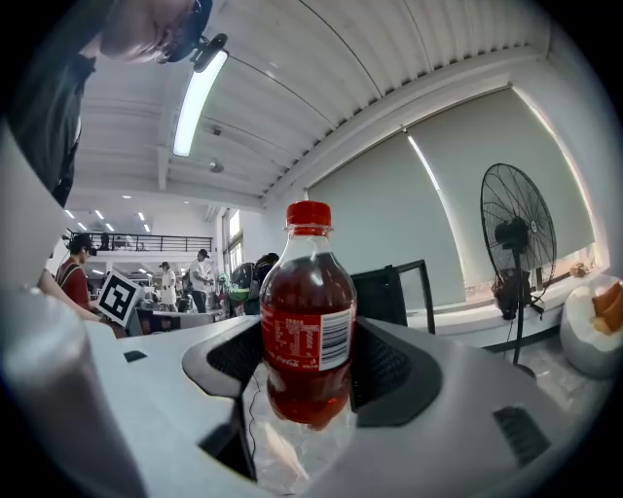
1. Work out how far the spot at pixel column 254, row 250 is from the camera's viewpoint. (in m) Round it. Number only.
3.5
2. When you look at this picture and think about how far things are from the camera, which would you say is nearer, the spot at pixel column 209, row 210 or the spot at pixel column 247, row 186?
spot at pixel column 247, row 186
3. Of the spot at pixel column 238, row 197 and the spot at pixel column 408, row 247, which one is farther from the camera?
spot at pixel column 238, row 197
